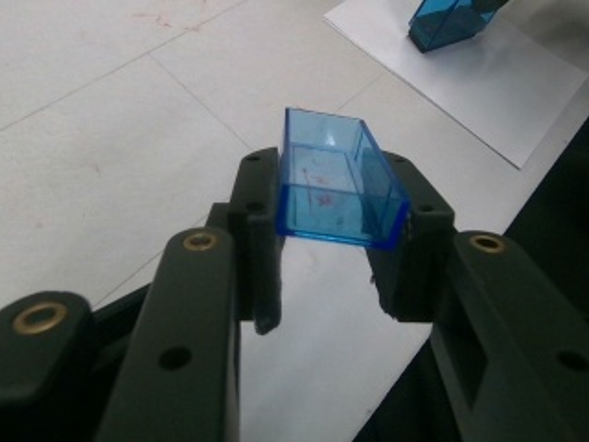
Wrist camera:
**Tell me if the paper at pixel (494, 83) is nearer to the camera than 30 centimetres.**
Yes

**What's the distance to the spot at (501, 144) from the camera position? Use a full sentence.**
The spot at (501, 144) is at a depth of 23.0 centimetres.

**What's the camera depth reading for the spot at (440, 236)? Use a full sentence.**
Seen from the camera, the spot at (440, 236) lies at a depth of 8.5 centimetres.

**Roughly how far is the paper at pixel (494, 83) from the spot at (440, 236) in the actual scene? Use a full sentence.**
The real-world distance between the paper at pixel (494, 83) and the spot at (440, 236) is approximately 21.0 centimetres.

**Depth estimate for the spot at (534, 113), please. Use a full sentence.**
From the look of it, the spot at (534, 113) is 24.6 centimetres from the camera.

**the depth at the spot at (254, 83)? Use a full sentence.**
The range from the camera to the spot at (254, 83) is 21.7 centimetres.

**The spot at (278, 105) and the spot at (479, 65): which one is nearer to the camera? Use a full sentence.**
Comparing the spot at (278, 105) and the spot at (479, 65), the smaller distance from the camera belongs to the spot at (278, 105).

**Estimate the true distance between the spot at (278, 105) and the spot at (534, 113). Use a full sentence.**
The distance of the spot at (278, 105) from the spot at (534, 113) is about 16.0 centimetres.

